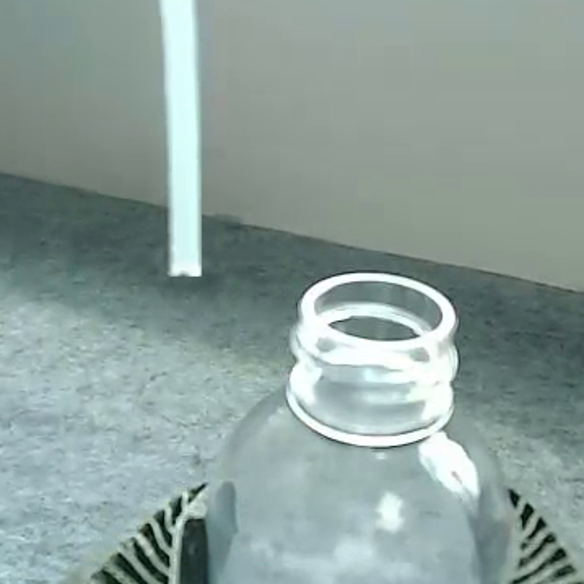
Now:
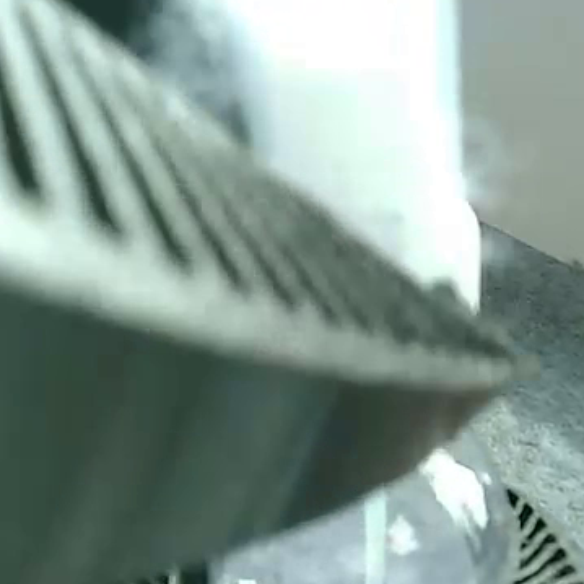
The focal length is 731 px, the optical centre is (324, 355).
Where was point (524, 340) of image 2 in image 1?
[553, 378]
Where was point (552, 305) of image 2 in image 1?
[574, 336]
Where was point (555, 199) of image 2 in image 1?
[552, 234]
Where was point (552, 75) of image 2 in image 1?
[516, 123]
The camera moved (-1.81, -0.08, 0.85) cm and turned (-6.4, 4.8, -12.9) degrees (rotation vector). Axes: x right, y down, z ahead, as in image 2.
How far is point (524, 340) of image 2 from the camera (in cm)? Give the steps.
Same point in image 1: (553, 378)
Lens distortion: small
With the camera's turn undone = (553, 378) rotated by (6.4, -4.8, 12.9) degrees = (486, 340)
Shift in x = 486 - 524 = -38 px
Pixels from centre = 486 - 324 = 162 px
Depth = (focal length * move right - pixels from centre * move ahead) / shift = (731 * (-1.81) - 162 * 0.85) / (-38) = (-1323.11 - 137.7) / (-38) = -1460.81 / (-38) = 38.4 cm
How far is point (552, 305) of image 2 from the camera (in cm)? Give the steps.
Same point in image 1: (574, 336)
Lens distortion: small
With the camera's turn undone = (574, 336) rotated by (6.4, -4.8, 12.9) degrees = (516, 305)
Shift in x = 516 - 552 = -36 px
Pixels from centre = 516 - 324 = 192 px
Depth = (focal length * move right - pixels from centre * move ahead) / shift = (731 * (-1.81) - 192 * 0.85) / (-36) = (-1323.11 - 163.2) / (-36) = -1486.31 / (-36) = 41.3 cm
